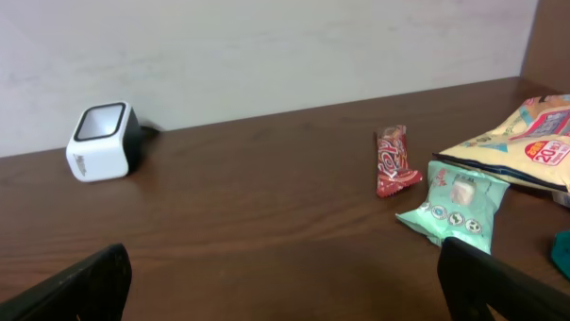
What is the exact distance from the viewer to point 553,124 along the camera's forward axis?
382 mm

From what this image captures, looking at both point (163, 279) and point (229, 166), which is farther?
point (229, 166)

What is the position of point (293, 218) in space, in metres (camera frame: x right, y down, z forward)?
(0.009, 0.067, 0.355)

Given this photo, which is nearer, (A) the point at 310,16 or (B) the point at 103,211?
(B) the point at 103,211

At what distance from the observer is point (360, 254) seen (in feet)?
0.985

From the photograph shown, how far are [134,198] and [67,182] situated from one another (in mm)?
160

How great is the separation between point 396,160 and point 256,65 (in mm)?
312

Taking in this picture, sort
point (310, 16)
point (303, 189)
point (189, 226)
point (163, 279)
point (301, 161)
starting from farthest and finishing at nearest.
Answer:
point (310, 16) → point (301, 161) → point (303, 189) → point (189, 226) → point (163, 279)

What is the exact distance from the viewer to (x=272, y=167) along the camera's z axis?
0.451m

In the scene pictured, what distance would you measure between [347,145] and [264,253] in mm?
231

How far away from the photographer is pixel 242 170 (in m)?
0.454

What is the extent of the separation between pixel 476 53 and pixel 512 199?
0.390m

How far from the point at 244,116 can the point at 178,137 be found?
0.134 metres

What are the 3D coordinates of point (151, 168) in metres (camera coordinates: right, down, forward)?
(-0.218, 0.013, 0.495)

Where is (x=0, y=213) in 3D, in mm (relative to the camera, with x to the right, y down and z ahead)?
(-422, 79, 441)

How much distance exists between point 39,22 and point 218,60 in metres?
0.294

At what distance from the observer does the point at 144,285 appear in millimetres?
301

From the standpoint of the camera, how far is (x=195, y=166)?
1.580 ft

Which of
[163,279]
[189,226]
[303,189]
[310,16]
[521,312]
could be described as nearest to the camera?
[521,312]

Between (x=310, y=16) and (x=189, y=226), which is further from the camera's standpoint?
(x=310, y=16)

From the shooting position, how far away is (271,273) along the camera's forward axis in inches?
11.56

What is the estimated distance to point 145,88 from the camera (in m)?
0.562

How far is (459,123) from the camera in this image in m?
0.495
